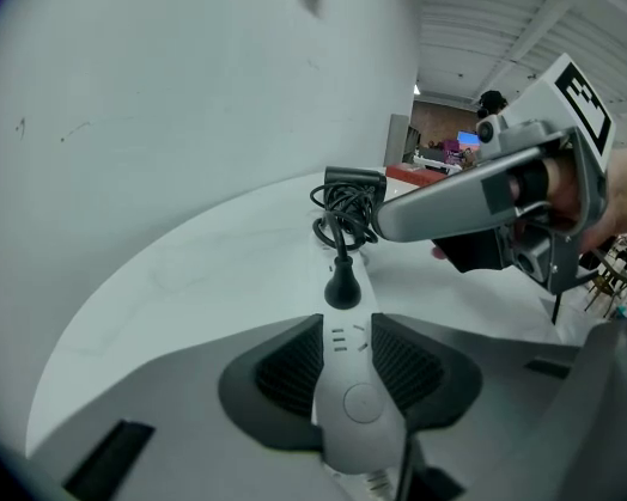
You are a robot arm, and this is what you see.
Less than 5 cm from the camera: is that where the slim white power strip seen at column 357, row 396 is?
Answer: no
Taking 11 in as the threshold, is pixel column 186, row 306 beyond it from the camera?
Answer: no
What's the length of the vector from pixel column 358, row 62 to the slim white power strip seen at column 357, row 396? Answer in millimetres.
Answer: About 910 mm apart.
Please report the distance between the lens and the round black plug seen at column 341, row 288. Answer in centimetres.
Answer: I'd say 13.4 cm.
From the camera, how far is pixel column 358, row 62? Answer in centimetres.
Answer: 46.8 cm from the camera.
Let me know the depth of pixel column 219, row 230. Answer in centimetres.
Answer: Roughly 27.1 cm from the viewpoint.
